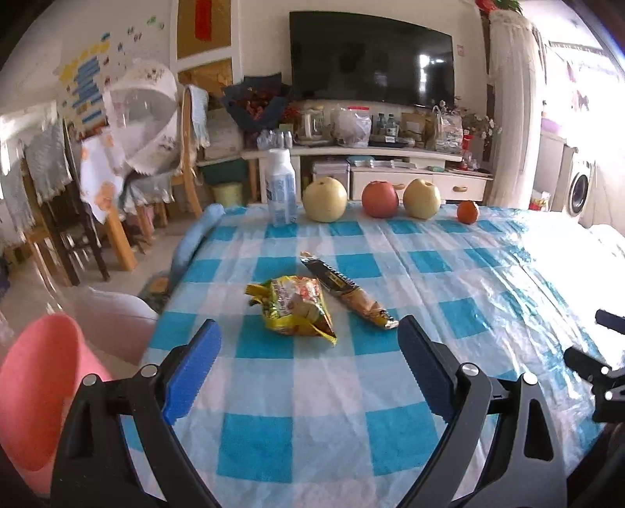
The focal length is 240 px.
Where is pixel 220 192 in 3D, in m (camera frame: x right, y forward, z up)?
(-0.569, 1.435, 0.401)

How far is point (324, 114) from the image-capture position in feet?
4.48

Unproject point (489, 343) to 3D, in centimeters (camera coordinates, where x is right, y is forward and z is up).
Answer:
(19.4, 19.0, -9.5)

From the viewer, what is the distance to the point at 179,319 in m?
0.24

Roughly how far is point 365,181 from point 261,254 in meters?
1.20

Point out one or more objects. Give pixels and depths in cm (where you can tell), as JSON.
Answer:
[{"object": "crumpled yellow snack bag", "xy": [297, 309], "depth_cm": 21.3}, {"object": "pink bin", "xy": [34, 395]}, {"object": "checked tablecloth", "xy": [352, 391], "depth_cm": 17.2}, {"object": "dark coffee sachet", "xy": [348, 291], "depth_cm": 26.3}]

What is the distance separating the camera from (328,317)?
222 millimetres

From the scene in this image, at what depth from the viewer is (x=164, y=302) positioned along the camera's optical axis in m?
0.53

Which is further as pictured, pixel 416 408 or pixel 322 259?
pixel 322 259

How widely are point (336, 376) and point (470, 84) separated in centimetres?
222.5

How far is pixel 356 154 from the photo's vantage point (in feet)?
4.38

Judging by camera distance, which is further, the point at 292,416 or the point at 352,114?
the point at 352,114

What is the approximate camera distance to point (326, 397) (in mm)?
169

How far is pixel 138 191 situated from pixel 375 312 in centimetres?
142.9

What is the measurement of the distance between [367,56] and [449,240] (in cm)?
153.5

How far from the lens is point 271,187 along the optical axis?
0.39 metres

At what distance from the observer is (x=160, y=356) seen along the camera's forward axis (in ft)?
0.64

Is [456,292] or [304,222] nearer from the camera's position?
[456,292]
